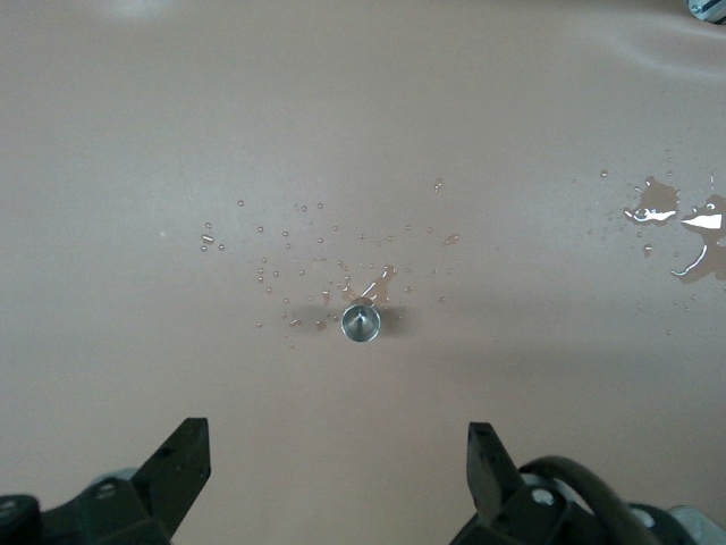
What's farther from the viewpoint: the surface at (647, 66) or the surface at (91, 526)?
surface at (647, 66)
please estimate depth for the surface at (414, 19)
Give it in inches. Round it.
25
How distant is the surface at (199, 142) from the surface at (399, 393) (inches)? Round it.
19
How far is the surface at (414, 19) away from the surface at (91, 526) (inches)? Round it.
27
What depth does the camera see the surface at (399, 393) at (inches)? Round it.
26
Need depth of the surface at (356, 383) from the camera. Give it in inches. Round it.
26
